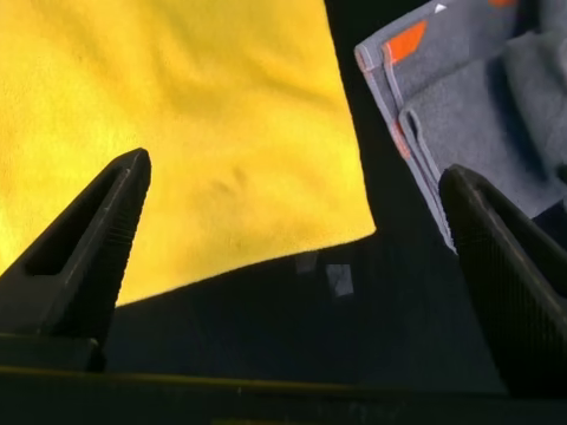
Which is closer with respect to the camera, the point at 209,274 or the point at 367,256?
the point at 209,274

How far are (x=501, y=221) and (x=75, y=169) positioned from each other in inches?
9.10

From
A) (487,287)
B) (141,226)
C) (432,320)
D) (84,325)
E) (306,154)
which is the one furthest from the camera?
(432,320)

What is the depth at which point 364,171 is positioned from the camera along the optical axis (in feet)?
0.994

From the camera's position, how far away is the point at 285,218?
27.3cm

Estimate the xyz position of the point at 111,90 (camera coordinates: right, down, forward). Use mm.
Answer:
(-110, -78, 234)

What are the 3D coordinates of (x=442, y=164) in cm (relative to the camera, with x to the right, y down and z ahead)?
(12.5, -3.8, 31.1)

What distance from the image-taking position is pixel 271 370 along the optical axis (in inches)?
10.96

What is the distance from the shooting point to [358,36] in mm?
302

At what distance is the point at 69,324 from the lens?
70mm

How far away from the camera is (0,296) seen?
67 mm

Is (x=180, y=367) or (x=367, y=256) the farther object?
(x=367, y=256)

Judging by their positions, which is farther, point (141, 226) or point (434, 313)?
point (434, 313)

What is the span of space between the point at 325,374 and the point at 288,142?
0.176 m

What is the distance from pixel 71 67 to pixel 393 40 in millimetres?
228

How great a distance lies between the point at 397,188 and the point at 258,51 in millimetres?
151

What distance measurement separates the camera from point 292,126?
0.272m

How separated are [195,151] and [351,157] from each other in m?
0.115

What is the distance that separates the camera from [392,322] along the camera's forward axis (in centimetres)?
31.1

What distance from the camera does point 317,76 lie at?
0.278 meters

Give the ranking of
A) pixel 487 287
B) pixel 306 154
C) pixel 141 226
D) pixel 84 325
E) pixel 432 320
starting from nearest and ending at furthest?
pixel 84 325 < pixel 487 287 < pixel 141 226 < pixel 306 154 < pixel 432 320

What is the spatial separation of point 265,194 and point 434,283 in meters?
0.164

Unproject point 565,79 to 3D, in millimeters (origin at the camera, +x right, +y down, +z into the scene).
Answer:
(198, -94, 283)
